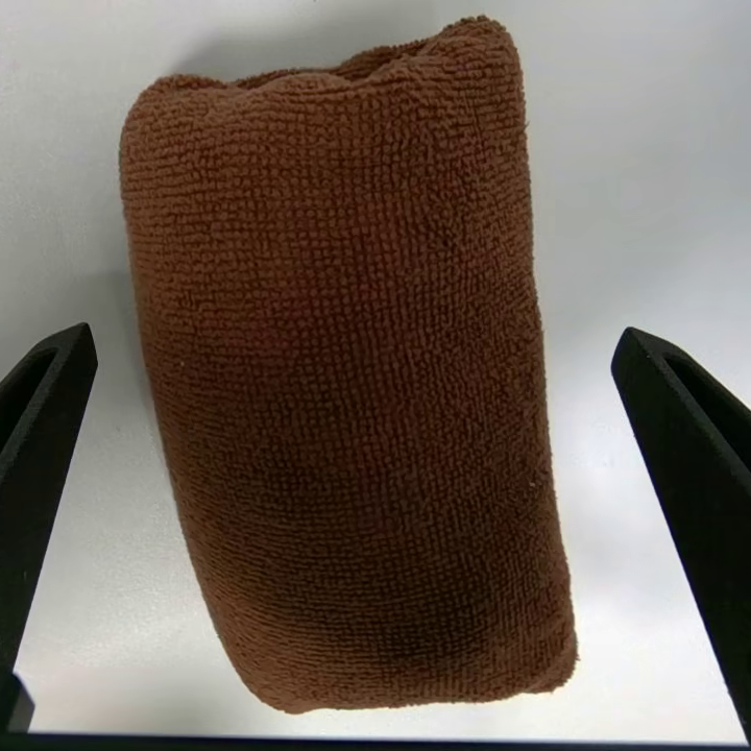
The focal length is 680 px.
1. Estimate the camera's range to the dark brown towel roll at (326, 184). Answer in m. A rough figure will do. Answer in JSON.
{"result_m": 0.10}
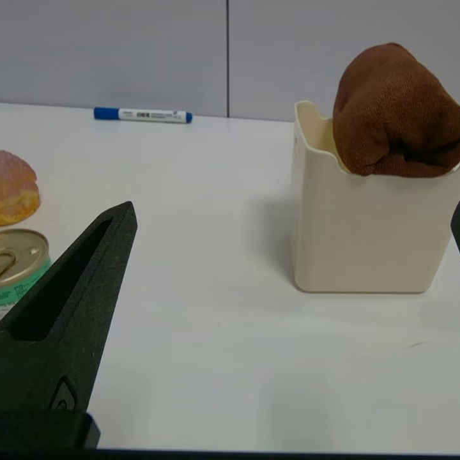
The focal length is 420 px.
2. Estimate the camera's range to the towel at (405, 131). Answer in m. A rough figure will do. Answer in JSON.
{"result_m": 0.24}
